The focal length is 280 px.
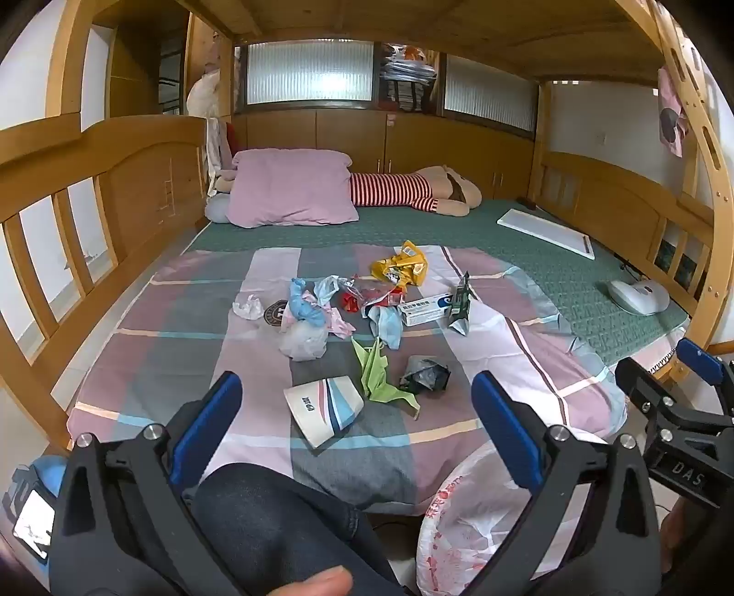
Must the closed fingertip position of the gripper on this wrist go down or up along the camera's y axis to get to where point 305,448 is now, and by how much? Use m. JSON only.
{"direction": "down", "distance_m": 0.154}

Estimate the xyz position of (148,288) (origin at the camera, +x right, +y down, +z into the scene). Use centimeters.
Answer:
(-53.7, -1.6, 58.7)

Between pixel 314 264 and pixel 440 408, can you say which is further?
pixel 314 264

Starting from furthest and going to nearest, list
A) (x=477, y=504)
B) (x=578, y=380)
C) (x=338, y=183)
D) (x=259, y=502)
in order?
(x=338, y=183) > (x=578, y=380) > (x=477, y=504) > (x=259, y=502)

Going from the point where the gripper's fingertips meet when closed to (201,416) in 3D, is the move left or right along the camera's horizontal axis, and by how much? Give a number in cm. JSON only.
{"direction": "left", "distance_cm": 4.9}

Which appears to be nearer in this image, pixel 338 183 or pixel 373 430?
pixel 373 430

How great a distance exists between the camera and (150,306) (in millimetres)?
525

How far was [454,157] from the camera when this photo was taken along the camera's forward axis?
4.794ft

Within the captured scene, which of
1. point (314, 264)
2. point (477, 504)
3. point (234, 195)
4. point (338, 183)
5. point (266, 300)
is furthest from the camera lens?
point (338, 183)

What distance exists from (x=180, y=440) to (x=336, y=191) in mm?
1086

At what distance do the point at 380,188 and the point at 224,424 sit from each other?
1.217 m

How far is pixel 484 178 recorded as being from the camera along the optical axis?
1540mm

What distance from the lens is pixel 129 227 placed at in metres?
0.535

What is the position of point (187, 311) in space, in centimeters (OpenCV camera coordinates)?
(-35.8, 3.5, 52.5)

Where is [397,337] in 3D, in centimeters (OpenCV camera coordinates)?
(7.0, 7.3, 46.8)

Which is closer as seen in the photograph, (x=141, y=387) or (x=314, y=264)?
(x=141, y=387)

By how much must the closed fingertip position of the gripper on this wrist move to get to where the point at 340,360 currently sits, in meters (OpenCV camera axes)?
(-0.024, 0.070, 0.311)

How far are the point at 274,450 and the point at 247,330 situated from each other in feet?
0.805

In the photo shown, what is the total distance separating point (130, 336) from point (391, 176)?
47.22 inches

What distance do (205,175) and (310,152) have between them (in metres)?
0.476

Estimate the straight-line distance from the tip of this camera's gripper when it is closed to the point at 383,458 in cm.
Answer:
23.9

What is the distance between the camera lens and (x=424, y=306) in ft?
1.762

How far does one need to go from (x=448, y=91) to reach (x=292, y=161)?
1056 millimetres

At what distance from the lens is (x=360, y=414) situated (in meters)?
0.353

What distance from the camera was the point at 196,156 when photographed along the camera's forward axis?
89.7 centimetres

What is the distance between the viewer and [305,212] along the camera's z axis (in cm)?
95.9

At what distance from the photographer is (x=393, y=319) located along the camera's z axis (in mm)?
483
